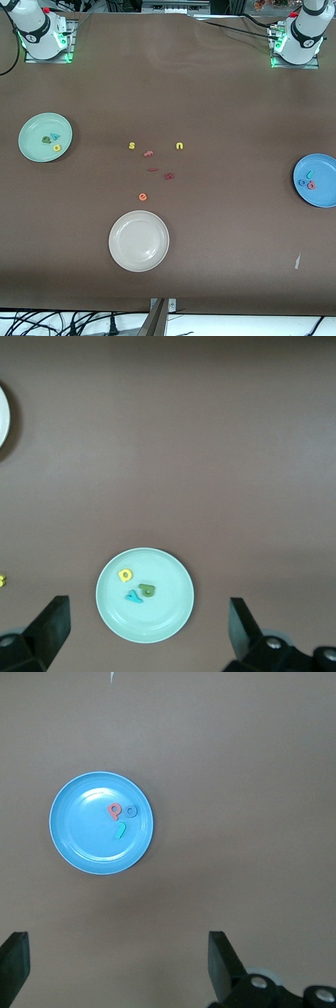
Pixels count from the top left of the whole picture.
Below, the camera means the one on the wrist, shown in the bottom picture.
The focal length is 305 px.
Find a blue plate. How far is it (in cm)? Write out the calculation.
Location: (82, 828)
Edge pixels: (49, 823), (153, 823)
Size in pixels = 153 − 49 = 104 px
Actual size ≈ 19.8 cm
Depth = focal length × actual size / size in pixels = 305 × 19.8 / 104 = 58.1 cm
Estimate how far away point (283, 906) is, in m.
0.612
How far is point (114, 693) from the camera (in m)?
0.570
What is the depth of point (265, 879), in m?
0.606
